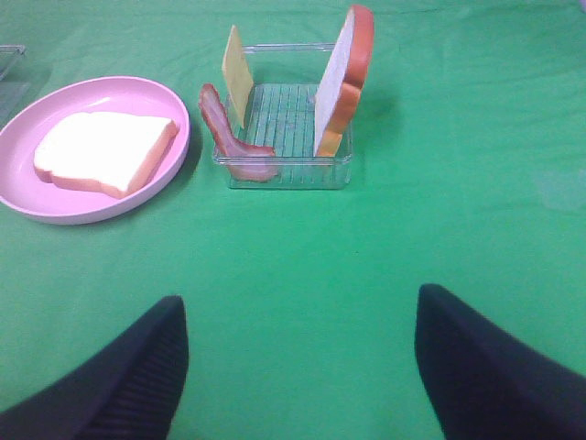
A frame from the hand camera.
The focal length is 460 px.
Lining my fingers up with the plate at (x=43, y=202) takes a sideways move of 9.7 inches left.
In this image, the depth of the plate is roughly 18.1 inches.
